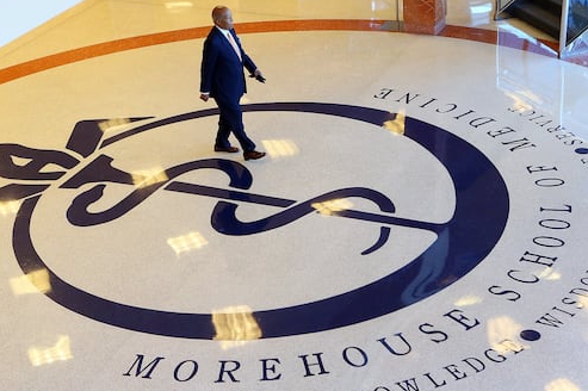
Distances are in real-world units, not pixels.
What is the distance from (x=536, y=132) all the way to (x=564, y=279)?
2400mm

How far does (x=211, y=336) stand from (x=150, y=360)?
0.44m

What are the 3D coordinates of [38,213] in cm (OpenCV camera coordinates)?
(-220, 16, 753)

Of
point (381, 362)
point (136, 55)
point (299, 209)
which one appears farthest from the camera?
point (136, 55)

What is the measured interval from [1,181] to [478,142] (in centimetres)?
444

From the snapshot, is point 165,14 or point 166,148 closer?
point 166,148

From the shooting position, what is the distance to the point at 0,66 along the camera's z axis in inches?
427

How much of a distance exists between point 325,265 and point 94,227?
2.06m

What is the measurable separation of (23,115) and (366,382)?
18.7 ft

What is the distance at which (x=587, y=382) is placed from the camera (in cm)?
515

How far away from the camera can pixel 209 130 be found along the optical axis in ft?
28.8

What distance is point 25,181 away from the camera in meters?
8.09

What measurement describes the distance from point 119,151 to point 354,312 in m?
3.50

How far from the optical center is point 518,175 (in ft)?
24.5

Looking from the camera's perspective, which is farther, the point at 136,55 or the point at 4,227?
the point at 136,55

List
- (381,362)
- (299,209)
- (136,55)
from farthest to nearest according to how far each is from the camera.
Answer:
(136,55) > (299,209) > (381,362)

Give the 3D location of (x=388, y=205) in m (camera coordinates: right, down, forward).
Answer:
(0.78, 0.08, 7.20)

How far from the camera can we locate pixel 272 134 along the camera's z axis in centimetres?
860

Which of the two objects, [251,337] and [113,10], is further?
[113,10]

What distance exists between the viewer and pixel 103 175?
8.08 metres

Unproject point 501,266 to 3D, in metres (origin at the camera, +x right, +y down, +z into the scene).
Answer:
(1.51, 0.51, 6.31)

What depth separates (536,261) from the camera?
631 centimetres

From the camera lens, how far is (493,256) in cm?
643
